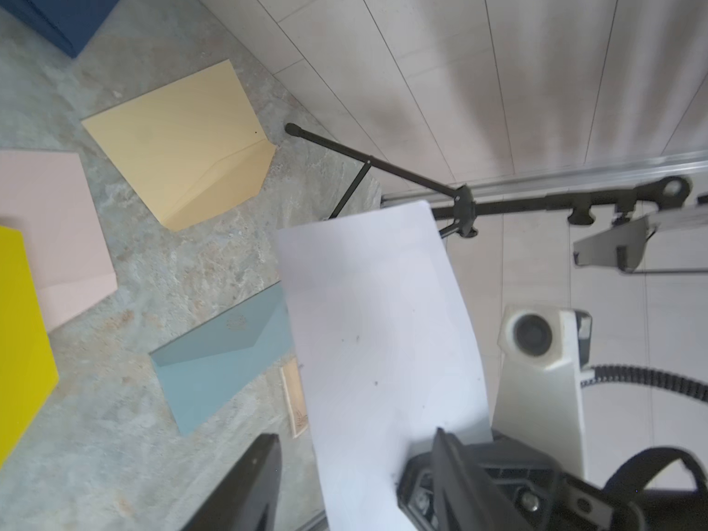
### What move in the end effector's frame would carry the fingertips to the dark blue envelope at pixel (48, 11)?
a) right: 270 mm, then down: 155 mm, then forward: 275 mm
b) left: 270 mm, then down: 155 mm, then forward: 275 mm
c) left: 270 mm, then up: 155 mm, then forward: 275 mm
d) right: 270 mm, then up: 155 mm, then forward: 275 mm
c)

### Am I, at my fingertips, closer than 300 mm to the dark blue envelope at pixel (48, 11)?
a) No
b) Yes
a)

